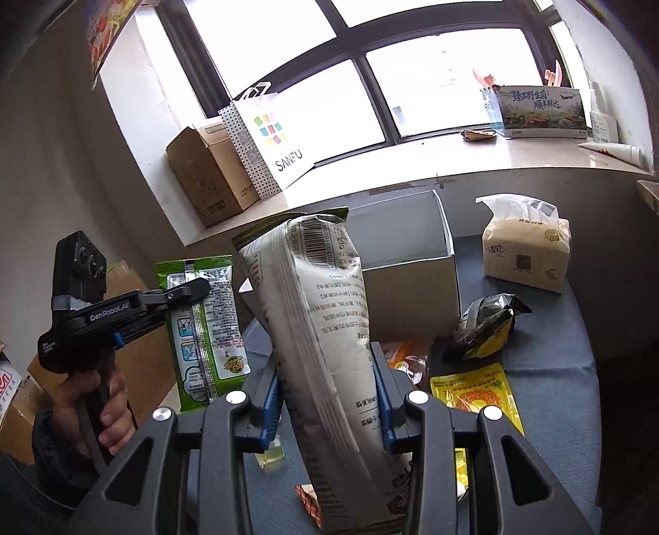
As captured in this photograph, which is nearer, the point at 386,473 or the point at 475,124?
the point at 386,473

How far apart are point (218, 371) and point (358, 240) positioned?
34.2 cm

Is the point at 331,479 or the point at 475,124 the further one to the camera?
the point at 475,124

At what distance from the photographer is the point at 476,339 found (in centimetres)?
22.2

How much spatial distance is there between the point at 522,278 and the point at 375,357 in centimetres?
31.5

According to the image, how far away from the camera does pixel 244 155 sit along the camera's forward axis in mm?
816

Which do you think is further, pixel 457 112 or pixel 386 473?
pixel 457 112

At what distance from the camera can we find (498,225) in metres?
0.29

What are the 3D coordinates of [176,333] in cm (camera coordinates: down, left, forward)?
(4.7, 14.3, 21.1)

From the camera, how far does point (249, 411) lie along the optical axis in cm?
7.5

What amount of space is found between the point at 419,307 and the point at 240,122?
2.791ft

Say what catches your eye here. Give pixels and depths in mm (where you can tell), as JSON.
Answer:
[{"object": "dotted SANFU bag", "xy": [268, 139], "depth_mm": 826}, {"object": "tall grey snack bag", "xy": [325, 329], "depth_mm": 96}, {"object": "yellow pouch", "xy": [473, 395], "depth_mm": 207}, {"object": "blue cushion", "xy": [568, 370]}, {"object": "tissue pack", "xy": [526, 251], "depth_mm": 254}, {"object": "brown carton", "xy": [207, 173], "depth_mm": 786}]

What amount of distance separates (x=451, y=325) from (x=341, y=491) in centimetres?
25.7

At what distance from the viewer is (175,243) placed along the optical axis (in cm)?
91.7

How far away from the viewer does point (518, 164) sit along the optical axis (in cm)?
32.1

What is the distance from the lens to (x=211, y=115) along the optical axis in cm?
98.4

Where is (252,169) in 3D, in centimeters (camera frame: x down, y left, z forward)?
(-42.9, 26.7, 84.6)

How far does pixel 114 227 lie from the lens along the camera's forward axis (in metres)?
1.00
